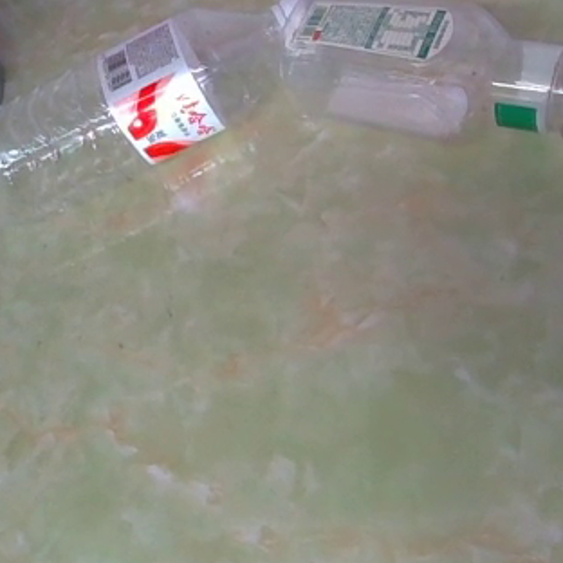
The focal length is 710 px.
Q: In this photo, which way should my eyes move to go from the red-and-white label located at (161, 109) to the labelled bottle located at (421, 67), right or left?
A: right
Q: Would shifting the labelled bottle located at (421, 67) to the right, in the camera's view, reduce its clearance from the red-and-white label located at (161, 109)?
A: no
